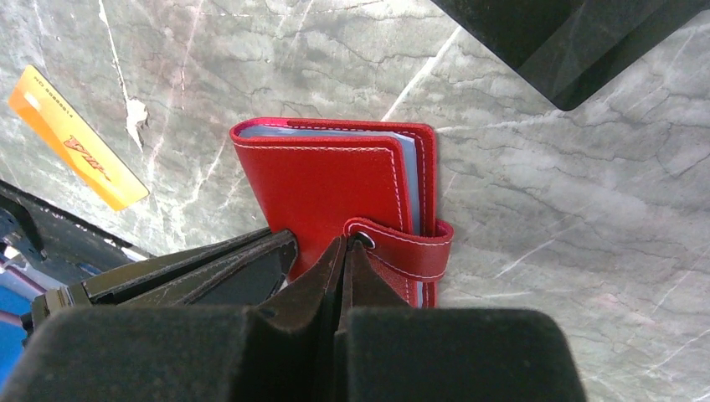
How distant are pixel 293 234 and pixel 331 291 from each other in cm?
8.7

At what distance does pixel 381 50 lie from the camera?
0.115 metres

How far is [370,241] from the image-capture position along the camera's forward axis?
0.145 m

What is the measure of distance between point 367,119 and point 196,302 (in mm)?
92

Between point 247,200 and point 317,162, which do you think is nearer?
point 317,162

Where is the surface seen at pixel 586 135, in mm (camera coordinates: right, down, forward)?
(67, -19, 108)

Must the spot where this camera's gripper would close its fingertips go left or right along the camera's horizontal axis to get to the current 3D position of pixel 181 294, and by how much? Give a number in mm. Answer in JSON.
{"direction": "left", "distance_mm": 60}

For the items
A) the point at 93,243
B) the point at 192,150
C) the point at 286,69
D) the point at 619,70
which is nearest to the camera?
the point at 619,70

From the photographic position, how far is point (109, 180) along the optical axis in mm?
225

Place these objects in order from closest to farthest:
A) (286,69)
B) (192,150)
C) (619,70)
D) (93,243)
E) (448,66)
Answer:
(619,70), (448,66), (286,69), (192,150), (93,243)

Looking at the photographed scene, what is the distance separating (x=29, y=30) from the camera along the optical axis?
0.560ft

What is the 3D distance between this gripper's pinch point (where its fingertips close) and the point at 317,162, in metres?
0.037

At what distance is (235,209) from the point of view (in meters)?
0.195

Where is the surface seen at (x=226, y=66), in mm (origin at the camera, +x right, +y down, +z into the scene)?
(-53, -52, 141)

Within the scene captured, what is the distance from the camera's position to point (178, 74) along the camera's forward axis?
0.501ft

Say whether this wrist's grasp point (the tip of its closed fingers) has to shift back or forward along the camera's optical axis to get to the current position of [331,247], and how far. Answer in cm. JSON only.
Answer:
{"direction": "back", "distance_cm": 2.1}

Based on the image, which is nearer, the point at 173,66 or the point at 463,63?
the point at 463,63

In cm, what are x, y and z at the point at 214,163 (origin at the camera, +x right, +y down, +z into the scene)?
(-7.2, -1.7, 17.8)

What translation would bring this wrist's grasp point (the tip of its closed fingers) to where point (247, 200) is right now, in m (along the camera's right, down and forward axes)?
(-0.053, -0.018, 0.037)

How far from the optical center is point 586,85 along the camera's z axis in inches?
3.71

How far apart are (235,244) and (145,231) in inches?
4.85

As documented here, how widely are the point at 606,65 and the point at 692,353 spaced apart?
0.125 m

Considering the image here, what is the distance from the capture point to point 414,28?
0.108 metres

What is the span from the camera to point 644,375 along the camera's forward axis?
6.14 inches

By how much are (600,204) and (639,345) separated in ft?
0.242

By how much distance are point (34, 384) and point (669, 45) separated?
0.129 metres

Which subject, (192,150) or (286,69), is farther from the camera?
(192,150)
